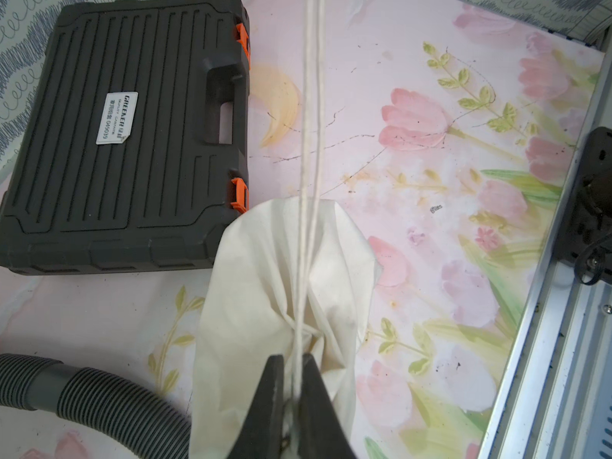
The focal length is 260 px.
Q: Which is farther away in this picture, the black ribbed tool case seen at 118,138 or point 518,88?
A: point 518,88
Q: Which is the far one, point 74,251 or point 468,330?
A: point 468,330
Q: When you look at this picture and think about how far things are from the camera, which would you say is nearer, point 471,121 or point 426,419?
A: point 426,419
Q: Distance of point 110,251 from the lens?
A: 0.26 metres
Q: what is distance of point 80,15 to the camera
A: 0.34 metres
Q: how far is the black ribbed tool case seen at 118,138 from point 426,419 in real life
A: 0.46 metres
